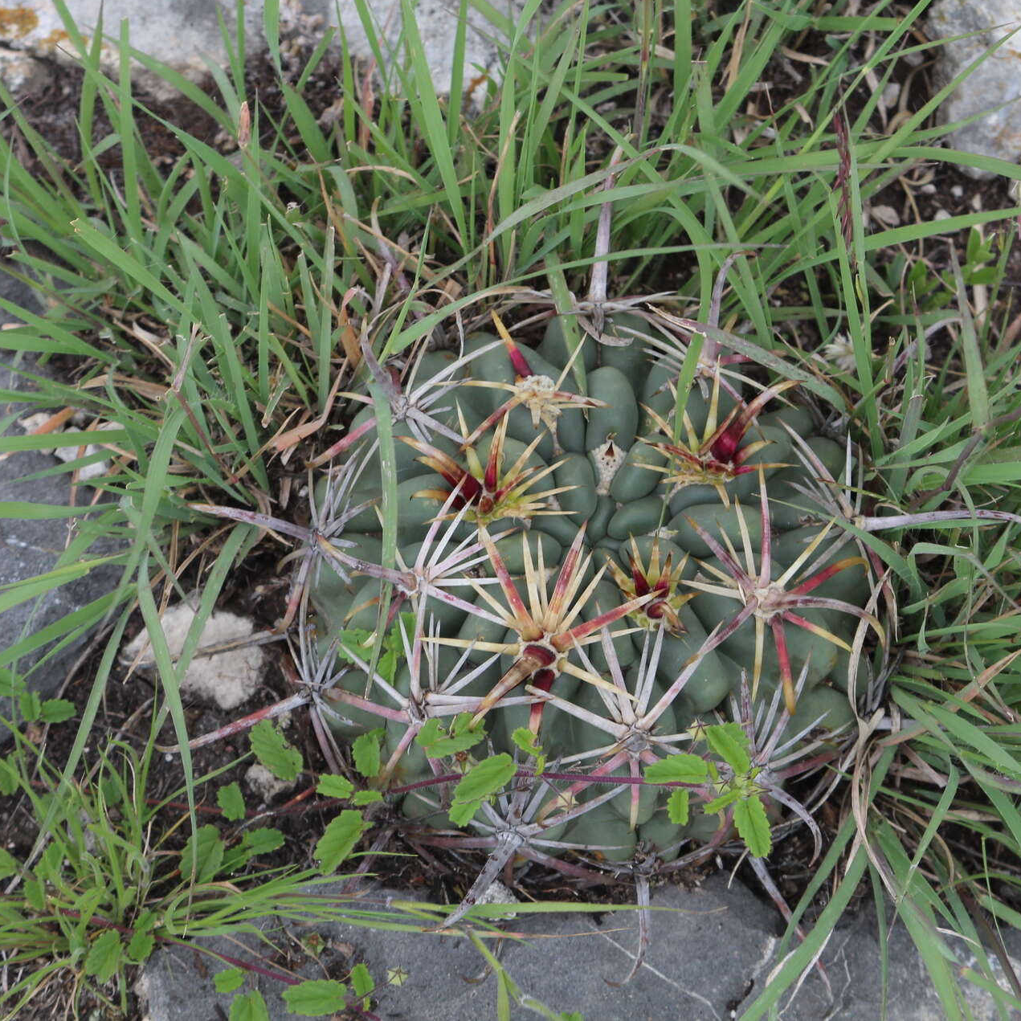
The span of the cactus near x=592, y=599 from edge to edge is 16.5 centimeters.
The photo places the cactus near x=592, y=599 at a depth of 32.6 centimeters.
